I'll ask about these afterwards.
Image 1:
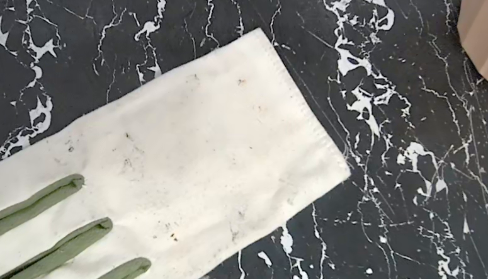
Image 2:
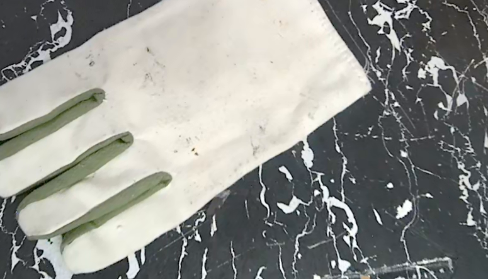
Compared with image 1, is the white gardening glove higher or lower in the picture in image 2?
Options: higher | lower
higher
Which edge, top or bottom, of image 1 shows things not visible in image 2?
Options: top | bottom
top
